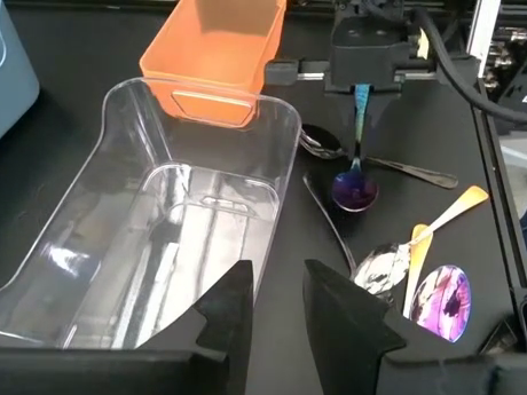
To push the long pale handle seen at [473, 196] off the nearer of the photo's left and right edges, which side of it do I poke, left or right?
left

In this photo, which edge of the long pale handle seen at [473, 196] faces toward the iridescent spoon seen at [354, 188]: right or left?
left

